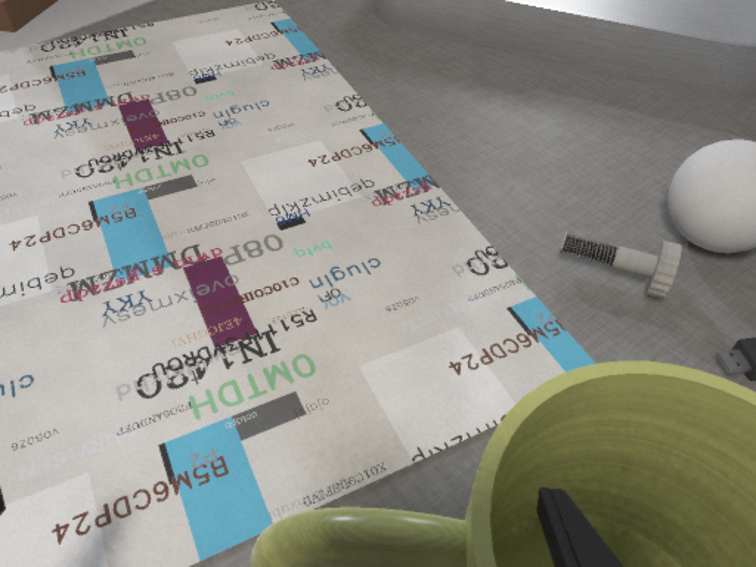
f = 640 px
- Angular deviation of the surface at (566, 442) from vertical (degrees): 1 degree
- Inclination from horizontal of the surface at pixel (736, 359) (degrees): 3 degrees
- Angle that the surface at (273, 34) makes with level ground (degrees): 0 degrees
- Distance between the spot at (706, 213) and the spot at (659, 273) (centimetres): 2.9 centimetres
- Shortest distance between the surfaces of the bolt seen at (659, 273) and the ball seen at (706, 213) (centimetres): 1.0 centimetres
